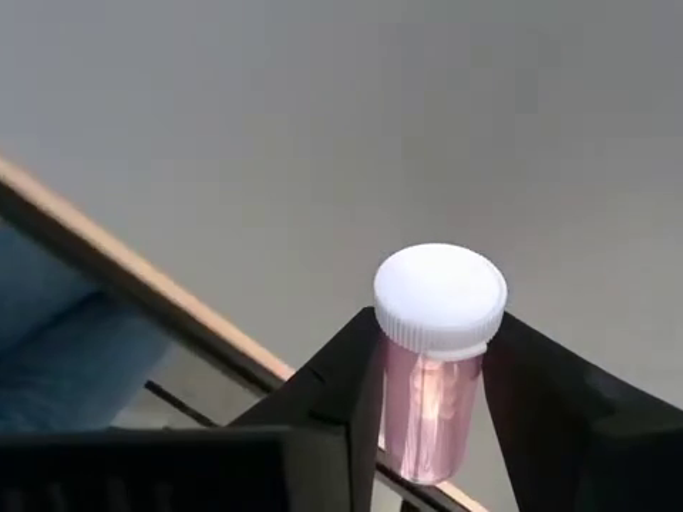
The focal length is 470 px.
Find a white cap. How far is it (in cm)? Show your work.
Position in the image: (440, 283)
Edges: (375, 278), (500, 320)
Apparent size = sqrt((500 - 375)^2 + (320 - 278)^2) = 132 px
Physical size ≈ 2.6 cm
Depth = focal length * physical size / apparent size = 470 * 2.6 / 132 = 9.3 cm
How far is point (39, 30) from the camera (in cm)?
12.7
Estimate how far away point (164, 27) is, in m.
0.117
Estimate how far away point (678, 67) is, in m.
0.093
